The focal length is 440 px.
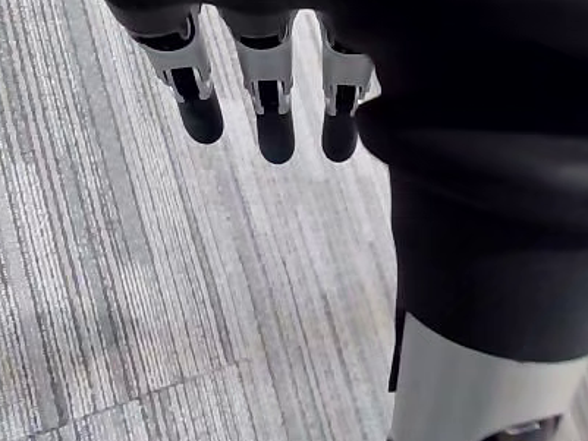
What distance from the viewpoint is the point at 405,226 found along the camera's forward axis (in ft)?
0.217

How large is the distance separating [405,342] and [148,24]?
89mm

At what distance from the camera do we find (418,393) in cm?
7.9

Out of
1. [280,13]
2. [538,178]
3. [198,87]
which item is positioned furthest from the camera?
[198,87]

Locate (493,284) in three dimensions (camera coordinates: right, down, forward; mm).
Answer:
(28, 9, 59)

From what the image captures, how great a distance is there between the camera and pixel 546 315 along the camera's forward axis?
59mm

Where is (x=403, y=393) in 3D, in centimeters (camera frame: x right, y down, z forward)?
(2.1, 3.4, 8.4)

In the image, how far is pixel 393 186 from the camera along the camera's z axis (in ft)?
0.216

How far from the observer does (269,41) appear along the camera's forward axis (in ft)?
0.439

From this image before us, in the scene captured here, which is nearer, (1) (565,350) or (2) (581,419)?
(1) (565,350)

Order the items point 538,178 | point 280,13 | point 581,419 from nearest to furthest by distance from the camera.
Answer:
point 538,178 < point 280,13 < point 581,419

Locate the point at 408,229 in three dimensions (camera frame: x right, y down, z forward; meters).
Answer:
(0.017, 0.001, 0.066)

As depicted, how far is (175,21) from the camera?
10.8 cm

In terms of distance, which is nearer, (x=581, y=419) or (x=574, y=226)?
(x=574, y=226)

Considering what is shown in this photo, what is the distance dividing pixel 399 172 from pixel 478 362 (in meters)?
0.033

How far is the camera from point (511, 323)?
60 mm

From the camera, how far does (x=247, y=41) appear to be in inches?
5.28

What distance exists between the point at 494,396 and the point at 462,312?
0.057 feet

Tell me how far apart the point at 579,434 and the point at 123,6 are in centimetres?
87.4

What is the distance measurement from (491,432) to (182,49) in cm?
12.3

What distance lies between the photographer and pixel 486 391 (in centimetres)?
6.8

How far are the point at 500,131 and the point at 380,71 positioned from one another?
0.019m

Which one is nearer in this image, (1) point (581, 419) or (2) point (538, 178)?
(2) point (538, 178)
